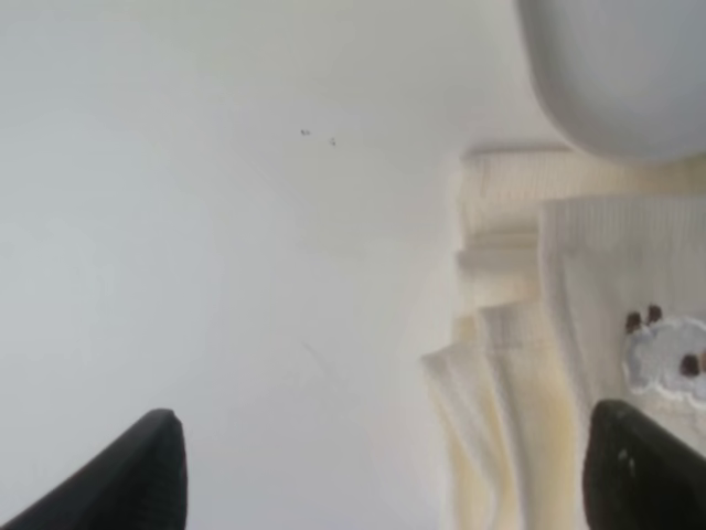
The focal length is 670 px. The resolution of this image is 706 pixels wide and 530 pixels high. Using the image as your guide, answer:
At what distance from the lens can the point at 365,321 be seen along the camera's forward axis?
221 millimetres

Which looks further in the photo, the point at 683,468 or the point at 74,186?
the point at 74,186

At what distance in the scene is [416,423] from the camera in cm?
22.7

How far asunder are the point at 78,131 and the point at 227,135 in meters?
0.046

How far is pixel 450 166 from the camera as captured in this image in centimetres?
20.4

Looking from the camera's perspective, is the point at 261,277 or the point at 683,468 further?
the point at 261,277

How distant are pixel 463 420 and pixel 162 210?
11.9 centimetres

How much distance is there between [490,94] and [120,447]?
0.486ft

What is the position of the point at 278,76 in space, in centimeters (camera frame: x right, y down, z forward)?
(-2.2, -5.5, 20.0)

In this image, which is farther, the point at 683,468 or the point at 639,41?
the point at 639,41

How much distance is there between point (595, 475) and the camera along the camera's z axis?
10.3cm

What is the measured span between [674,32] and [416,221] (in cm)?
8.9

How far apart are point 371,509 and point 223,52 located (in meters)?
0.160

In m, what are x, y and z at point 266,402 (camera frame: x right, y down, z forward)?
(-0.029, 0.048, 0.230)

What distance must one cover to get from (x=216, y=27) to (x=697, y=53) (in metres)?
0.137

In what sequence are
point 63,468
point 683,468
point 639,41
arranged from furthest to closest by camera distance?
point 63,468 > point 639,41 > point 683,468

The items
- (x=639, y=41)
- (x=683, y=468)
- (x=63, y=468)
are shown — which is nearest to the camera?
(x=683, y=468)

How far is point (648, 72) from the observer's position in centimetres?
19.3

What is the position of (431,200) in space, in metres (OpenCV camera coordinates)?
(0.025, -0.019, 0.207)

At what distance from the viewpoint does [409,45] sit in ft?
0.642

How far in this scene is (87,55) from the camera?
0.663 feet

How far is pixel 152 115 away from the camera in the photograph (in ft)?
0.675

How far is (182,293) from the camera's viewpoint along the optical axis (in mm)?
221
